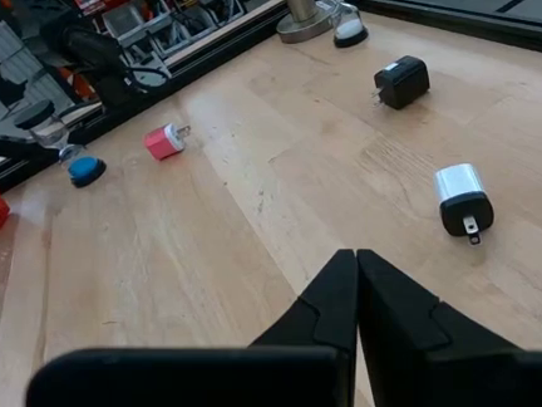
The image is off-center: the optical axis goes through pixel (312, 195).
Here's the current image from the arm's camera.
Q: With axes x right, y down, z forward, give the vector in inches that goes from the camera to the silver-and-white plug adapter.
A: (3.4, 0.1, 9.4)
